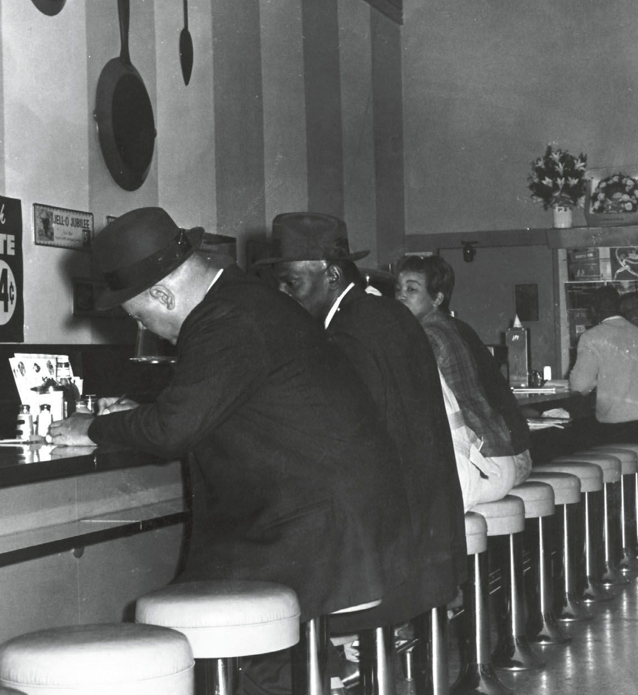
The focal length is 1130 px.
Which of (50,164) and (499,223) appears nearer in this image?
(50,164)

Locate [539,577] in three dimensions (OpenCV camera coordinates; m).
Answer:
(0.89, 0.93, 4.57)

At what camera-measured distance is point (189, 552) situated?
252cm

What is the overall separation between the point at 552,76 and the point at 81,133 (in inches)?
191

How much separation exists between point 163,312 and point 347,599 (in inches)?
28.9

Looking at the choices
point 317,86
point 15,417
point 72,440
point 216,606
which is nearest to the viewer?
point 216,606

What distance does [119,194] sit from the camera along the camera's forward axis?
5.31 meters

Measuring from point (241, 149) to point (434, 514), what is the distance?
4.02 meters

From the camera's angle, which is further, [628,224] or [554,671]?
[628,224]

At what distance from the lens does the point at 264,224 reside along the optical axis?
6859 mm

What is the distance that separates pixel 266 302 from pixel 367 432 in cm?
36

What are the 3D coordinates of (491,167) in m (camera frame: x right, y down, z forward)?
(1.35, -1.41, 8.85)

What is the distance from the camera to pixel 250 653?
7.11ft

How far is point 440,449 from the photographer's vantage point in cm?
305

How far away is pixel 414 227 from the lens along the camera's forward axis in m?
9.00

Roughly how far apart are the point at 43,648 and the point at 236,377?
0.65 meters

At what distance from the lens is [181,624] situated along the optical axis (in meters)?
2.15

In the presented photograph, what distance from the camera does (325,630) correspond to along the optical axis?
2428mm

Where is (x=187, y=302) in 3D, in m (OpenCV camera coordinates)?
(-0.28, -0.10, 2.44)

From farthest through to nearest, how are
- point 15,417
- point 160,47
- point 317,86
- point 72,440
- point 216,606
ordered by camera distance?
1. point 317,86
2. point 160,47
3. point 15,417
4. point 72,440
5. point 216,606

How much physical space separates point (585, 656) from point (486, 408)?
1206mm

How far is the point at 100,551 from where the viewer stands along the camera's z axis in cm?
304

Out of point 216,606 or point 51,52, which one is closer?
point 216,606
